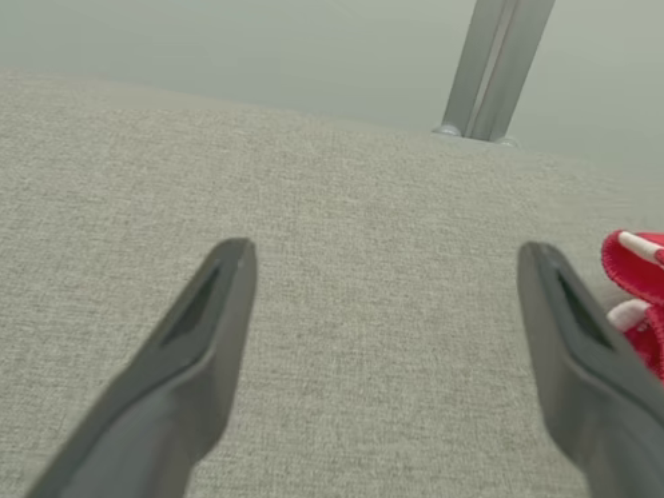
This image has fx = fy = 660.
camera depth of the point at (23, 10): 68.0 cm
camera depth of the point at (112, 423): 7.2 cm
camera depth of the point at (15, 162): 31.4 cm
